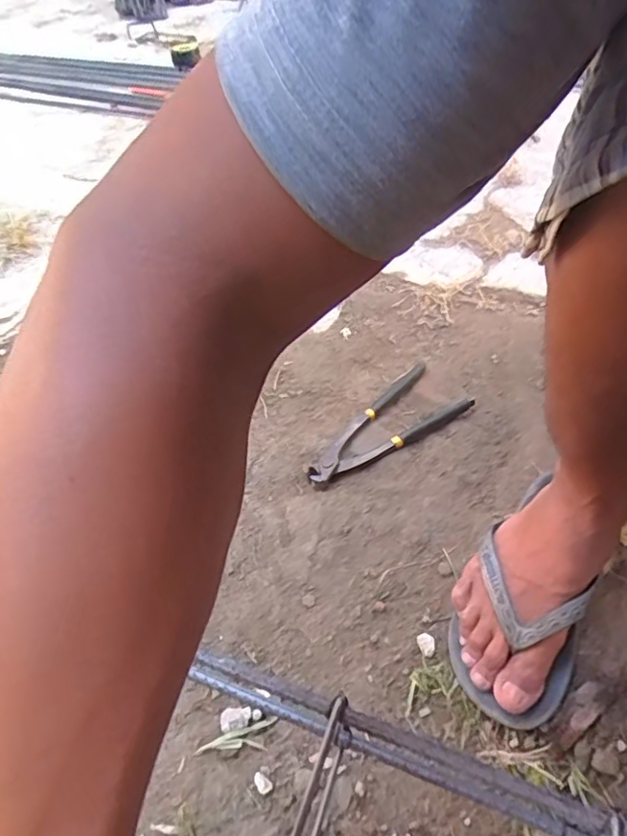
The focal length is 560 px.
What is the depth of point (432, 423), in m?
0.660
